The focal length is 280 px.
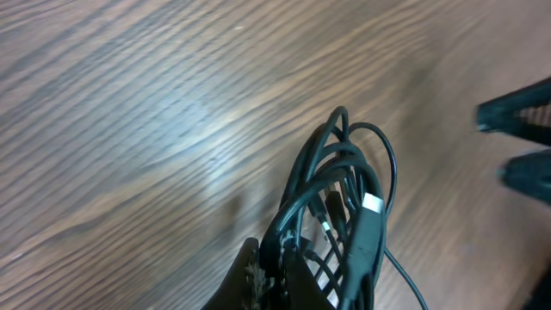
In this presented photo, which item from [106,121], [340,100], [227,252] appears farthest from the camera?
[340,100]

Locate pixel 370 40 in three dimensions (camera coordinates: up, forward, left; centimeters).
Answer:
(11.5, 27.8, -9.4)

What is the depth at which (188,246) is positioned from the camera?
0.673ft

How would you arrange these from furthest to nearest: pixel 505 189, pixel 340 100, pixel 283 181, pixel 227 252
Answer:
pixel 505 189 > pixel 340 100 > pixel 283 181 > pixel 227 252

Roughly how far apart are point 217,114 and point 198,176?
0.164 ft

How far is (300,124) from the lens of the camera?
24.5 cm

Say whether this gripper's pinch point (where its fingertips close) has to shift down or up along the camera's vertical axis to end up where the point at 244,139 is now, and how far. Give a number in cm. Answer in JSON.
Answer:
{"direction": "up", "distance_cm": 4.7}

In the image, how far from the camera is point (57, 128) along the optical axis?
0.184 m

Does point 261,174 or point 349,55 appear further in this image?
point 349,55

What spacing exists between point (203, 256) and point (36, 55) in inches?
7.00

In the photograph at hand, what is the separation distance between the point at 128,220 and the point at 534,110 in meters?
0.290

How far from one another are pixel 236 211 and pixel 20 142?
0.487 feet

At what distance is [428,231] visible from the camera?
0.283m

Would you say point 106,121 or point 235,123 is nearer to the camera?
point 106,121

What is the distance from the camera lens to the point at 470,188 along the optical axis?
30.8cm

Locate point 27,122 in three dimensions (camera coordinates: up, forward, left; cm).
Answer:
(2.1, 17.9, 16.1)

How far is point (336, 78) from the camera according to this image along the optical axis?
0.261 metres

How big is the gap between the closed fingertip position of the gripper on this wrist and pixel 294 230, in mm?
12

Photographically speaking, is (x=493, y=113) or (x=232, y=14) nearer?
(x=493, y=113)

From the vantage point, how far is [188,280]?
0.667 ft

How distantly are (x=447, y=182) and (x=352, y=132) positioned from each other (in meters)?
0.128

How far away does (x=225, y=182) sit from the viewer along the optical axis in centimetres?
21.8

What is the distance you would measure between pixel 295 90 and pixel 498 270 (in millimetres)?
306

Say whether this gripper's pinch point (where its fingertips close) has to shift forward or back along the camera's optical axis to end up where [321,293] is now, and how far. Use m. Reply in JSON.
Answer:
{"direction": "back", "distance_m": 0.035}

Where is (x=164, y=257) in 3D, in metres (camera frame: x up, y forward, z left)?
(-0.073, 0.199, 0.080)

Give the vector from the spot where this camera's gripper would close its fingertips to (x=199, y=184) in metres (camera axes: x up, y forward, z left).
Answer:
(0.012, 0.116, 0.057)

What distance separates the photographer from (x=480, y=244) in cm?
30.7
